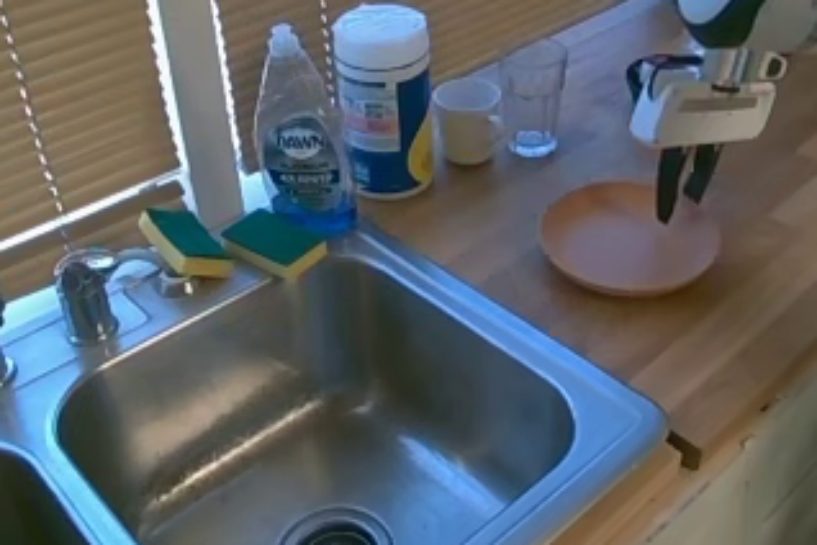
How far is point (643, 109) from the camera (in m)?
1.056
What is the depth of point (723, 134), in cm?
112.8
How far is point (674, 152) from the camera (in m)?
1.097
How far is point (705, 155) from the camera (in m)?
1.146
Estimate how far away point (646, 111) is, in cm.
105.3
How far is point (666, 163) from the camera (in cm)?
111.2
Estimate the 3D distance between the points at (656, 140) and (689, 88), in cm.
6.3
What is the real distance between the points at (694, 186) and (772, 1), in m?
0.306
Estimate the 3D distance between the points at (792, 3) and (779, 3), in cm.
1.6
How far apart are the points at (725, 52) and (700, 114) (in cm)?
7.3
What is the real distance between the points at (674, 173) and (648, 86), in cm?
12.0
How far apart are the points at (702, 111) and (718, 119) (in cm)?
3.2
